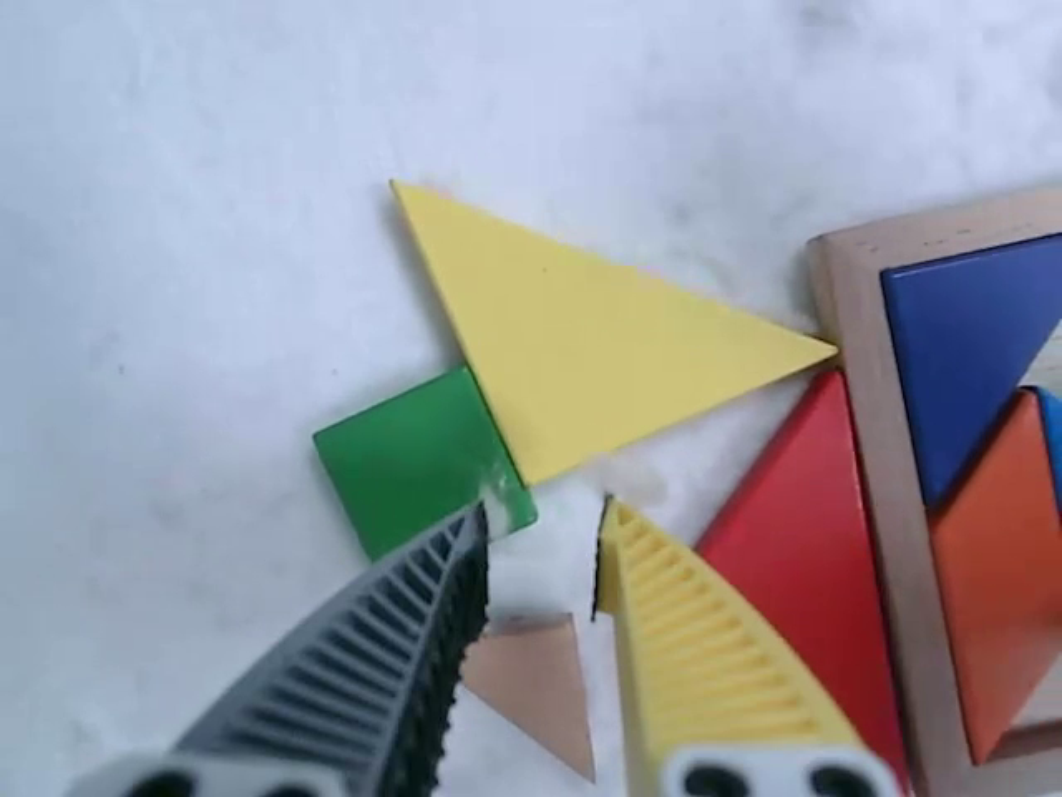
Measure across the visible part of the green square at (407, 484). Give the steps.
Real size ≈ 3.6 cm
Opposite edges: (347, 512), (501, 441)
Apparent size = √((501 - 347)² + (512 - 441)²) = 170 px
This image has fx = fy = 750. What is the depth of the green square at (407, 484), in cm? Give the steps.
Distance = focal length · real size / apparent size = 750 · 3.6 / 170 = 15.9 cm
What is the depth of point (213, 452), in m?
0.165
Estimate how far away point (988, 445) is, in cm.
15.6
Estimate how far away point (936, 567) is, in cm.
15.7
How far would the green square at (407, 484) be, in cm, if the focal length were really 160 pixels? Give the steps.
Distance = focal length · real size / apparent size = 160 · 3.6 / 170 = 3.4 cm
